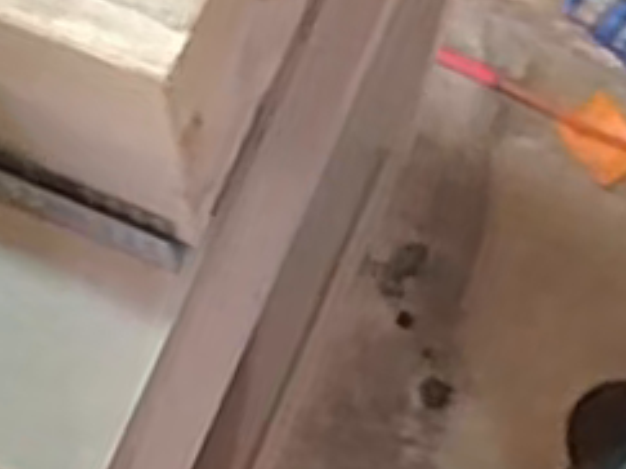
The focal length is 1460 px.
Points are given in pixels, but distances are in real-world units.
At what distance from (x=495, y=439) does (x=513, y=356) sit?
0.09 meters

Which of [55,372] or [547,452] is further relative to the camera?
[547,452]

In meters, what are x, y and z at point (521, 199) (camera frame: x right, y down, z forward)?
(0.233, -0.039, 1.637)

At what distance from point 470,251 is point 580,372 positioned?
0.579 ft

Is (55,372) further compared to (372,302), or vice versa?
(372,302)

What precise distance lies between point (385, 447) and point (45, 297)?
1.03 meters

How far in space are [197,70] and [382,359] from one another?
113.3 cm

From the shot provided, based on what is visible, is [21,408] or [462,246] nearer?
[21,408]

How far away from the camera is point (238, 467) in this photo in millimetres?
1521

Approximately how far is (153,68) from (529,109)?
51.73 inches

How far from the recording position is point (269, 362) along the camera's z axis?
155.6cm

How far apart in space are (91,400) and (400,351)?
105.1 centimetres

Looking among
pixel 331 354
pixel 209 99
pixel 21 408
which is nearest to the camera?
pixel 209 99

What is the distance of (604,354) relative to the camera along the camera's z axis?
160.9 cm

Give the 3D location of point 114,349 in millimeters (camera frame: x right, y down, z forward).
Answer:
(-75, 43, 558)

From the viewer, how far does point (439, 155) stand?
161.9cm

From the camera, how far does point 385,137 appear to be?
160.8 centimetres

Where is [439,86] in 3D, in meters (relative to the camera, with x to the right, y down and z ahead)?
(0.142, -0.166, 1.636)

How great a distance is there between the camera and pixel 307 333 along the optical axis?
1.57 metres

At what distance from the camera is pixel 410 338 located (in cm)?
158.9

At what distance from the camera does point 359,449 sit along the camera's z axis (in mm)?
1555

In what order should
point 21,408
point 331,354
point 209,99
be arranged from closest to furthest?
point 209,99
point 21,408
point 331,354

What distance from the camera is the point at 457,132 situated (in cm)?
162.9
